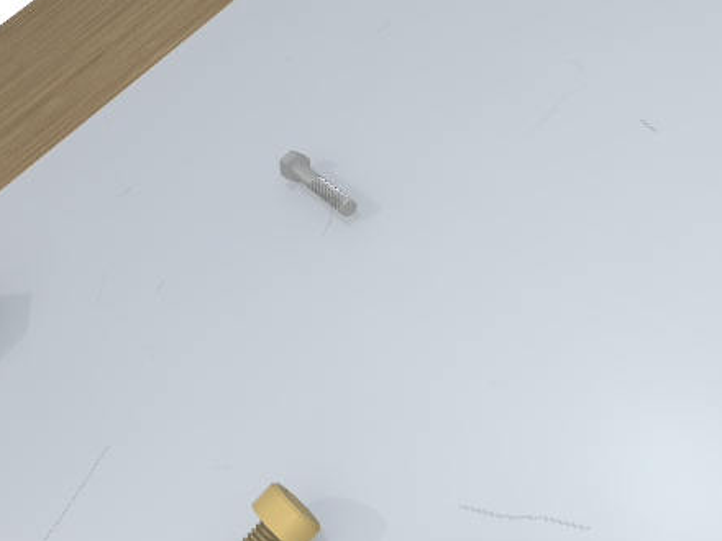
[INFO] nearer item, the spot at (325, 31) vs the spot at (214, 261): the spot at (214, 261)
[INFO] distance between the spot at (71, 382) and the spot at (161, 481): 2.5 in
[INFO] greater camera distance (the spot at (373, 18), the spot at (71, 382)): the spot at (373, 18)
